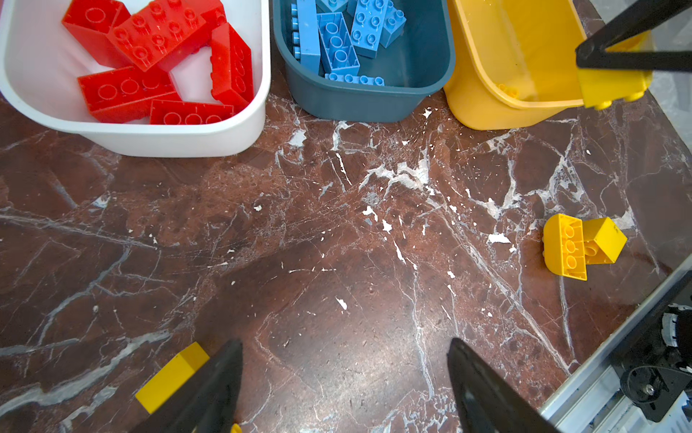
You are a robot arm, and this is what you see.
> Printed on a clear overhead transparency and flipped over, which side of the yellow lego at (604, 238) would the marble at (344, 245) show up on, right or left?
right
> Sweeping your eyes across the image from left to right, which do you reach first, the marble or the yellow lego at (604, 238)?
the marble
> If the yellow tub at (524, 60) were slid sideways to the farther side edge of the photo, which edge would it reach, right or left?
left
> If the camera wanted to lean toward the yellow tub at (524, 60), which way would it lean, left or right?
right
